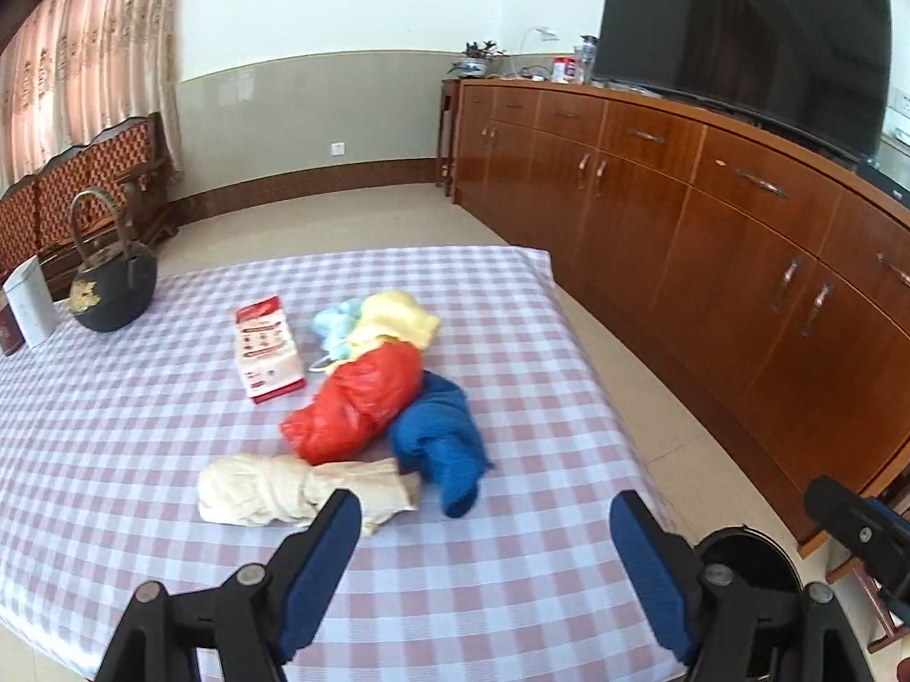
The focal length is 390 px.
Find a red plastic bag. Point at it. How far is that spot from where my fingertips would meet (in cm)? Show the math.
Where the fingertips would meet: pixel (479, 493), depth: about 13.1 cm
Red plastic bag: pixel (365, 392), depth: about 22.2 cm
Ahead = object depth - fingertip depth = 22.2 - 13.1 = 9.1 cm
Right of the fingertips: about -6.7 cm
Down from the fingertips: about -3.4 cm
Total distance = sqrt(ahead^2 + right^2 + down^2) = sqrt(9.1^2 + (-6.7)^2 + (-3.4)^2) = 11.8 cm
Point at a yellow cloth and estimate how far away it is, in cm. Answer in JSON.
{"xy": [390, 314], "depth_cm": 29.3}
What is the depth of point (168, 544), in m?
0.184
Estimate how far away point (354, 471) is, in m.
0.200
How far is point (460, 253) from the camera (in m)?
0.509
